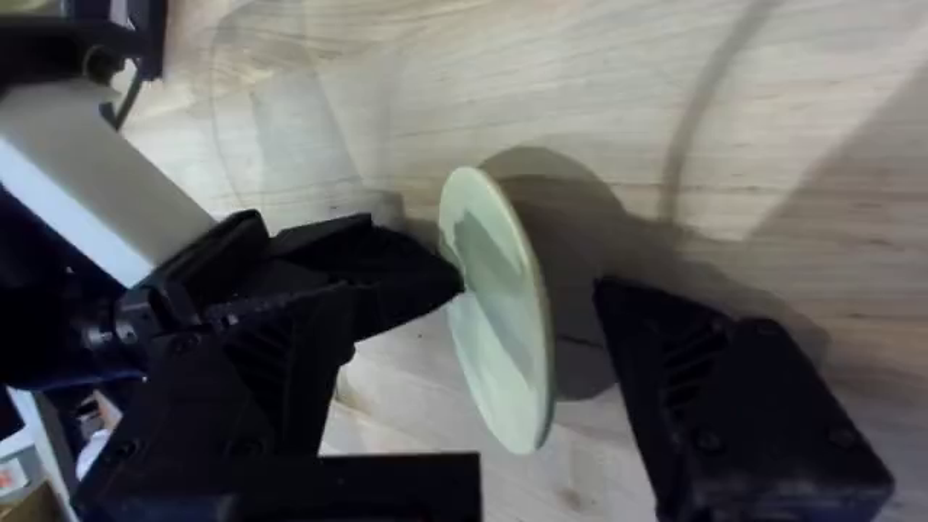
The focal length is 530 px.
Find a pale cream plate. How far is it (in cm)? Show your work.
Position in the image: (498, 313)
Edges: (474, 169), (521, 453)
Size in pixels = √((521 - 474)² + (453 - 169)²) = 288 px
Physical size ≈ 10.7 cm
Distance from the camera = focal length × physical size / size in pixels = 530 × 10.7 / 288 = 19.7 cm
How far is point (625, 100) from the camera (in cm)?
17.9
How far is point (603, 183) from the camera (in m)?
0.19
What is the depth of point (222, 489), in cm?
10.4
